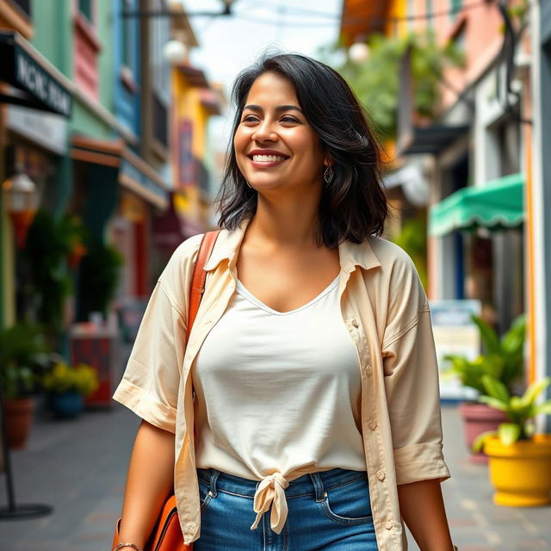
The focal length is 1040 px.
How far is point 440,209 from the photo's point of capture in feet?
35.2

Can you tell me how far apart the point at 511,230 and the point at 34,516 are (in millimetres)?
5996

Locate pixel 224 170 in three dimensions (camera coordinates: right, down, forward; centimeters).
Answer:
(-14, -28, 280)

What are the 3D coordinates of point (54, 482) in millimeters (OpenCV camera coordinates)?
(-1618, 1517, 7633)

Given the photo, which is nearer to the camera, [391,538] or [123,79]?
[391,538]

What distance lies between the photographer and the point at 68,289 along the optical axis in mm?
11633

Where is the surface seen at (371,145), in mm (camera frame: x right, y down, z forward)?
(238, -321, 2580)

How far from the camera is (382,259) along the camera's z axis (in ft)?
8.27

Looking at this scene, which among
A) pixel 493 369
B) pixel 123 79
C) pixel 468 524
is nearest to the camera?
pixel 468 524

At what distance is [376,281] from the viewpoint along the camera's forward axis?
2.48 m

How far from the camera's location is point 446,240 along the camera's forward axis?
1641 cm

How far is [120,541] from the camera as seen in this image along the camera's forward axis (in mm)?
2416

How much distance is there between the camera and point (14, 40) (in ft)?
21.0

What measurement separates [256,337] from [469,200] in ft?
23.5

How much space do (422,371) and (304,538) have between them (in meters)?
0.47

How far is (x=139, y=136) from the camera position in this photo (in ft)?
63.1

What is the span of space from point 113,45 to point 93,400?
22.2 feet

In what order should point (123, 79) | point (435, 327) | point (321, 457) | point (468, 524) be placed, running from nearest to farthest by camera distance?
point (321, 457)
point (468, 524)
point (435, 327)
point (123, 79)

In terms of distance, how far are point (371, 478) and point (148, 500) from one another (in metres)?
0.53

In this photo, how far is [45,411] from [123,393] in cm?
969

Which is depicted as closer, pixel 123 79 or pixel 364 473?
pixel 364 473

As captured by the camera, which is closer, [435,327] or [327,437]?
[327,437]

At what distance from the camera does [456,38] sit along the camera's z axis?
15.1m
